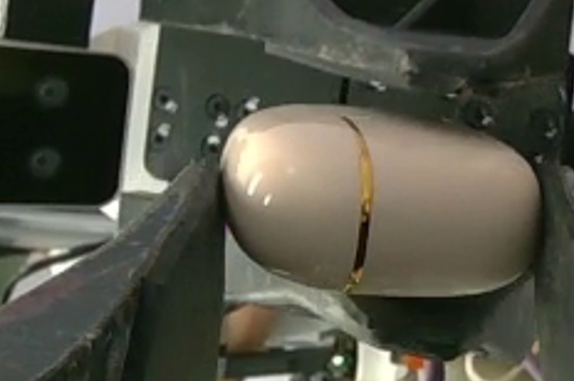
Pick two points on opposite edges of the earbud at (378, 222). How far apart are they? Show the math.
True size ≈ 2.4 cm
Opposite edges: (373, 292), (387, 114)
Size in pixels = √((387 - 373)² + (292 - 114)²) = 179 px
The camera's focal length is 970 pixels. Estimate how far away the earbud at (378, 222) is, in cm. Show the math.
Distance from the camera = focal length × true size / size in pixels = 970 × 2.4 / 179 = 13.0 cm
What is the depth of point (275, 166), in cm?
12.8
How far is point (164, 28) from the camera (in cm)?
23.3
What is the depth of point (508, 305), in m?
0.149
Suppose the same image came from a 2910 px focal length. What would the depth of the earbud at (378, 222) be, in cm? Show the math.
Distance from the camera = focal length × true size / size in pixels = 2910 × 2.4 / 179 = 39.0 cm
